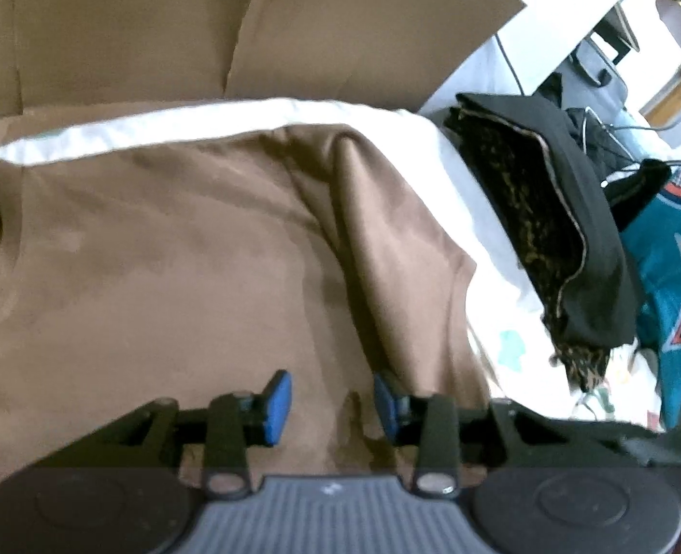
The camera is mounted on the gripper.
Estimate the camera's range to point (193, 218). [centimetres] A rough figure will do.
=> approx. 21 centimetres
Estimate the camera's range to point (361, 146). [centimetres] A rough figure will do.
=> approx. 25 centimetres
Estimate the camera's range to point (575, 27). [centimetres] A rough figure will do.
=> approx. 30 centimetres
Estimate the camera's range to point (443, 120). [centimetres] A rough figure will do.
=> approx. 39 centimetres
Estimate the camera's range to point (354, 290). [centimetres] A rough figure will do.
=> approx. 23 centimetres
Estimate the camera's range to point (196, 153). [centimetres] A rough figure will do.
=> approx. 22 centimetres
